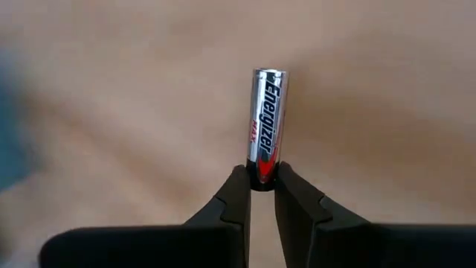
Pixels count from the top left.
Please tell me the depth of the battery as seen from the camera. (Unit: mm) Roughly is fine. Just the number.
84
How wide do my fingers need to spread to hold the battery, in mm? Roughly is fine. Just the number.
12
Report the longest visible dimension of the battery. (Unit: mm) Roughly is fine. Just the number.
47
